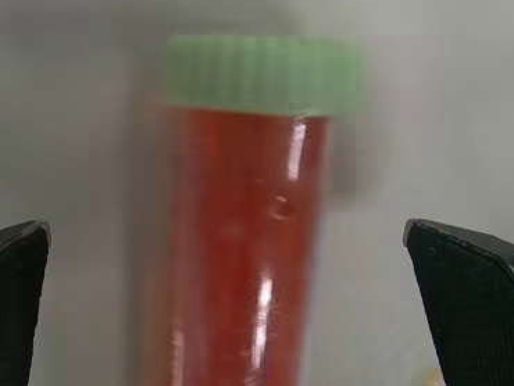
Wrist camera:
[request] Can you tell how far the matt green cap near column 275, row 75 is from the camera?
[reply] 9.0 cm.
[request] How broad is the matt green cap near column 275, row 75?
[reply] 1.3 cm.
